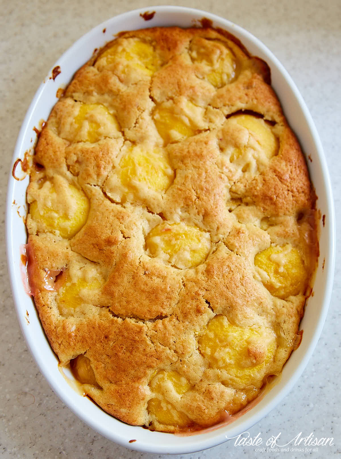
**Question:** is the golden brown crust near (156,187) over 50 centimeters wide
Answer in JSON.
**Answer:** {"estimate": false}

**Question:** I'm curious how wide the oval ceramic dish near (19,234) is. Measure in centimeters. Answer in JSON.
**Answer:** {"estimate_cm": 24.2}

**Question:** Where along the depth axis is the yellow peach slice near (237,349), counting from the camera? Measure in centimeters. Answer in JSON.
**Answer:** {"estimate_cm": 44.5}

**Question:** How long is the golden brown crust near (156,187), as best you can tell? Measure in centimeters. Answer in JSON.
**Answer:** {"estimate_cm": 29.9}

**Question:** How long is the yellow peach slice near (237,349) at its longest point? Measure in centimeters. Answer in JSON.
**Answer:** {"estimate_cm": 5.2}

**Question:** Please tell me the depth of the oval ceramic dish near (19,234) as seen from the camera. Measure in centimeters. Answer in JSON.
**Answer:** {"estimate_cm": 47.9}

